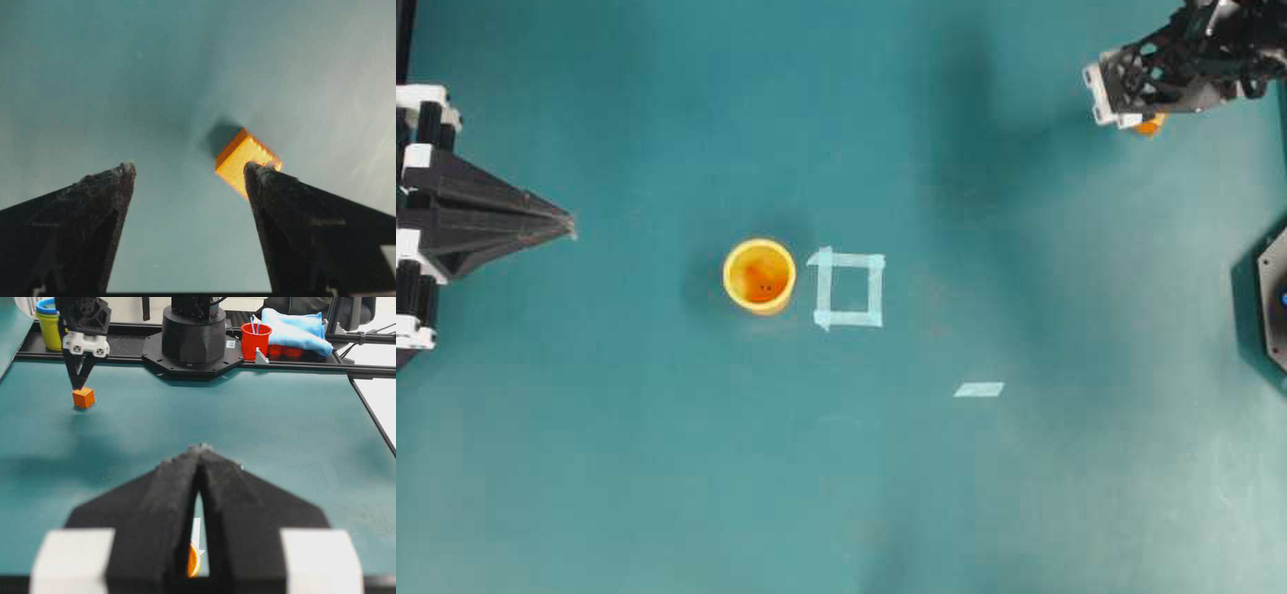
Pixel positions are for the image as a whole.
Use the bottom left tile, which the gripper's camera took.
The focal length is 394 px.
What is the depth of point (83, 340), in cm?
57.1
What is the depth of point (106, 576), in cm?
5.5
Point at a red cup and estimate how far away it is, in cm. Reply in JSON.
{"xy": [255, 340], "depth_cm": 79.8}
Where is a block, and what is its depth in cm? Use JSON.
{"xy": [83, 398], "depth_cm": 64.5}
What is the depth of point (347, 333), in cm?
95.4
